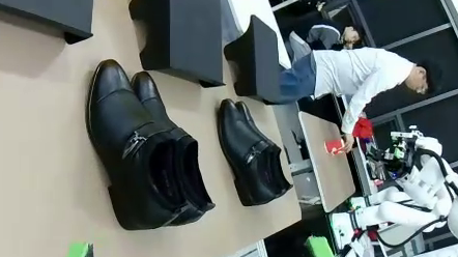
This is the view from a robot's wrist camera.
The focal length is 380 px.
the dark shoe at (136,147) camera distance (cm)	50.3
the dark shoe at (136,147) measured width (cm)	10.8
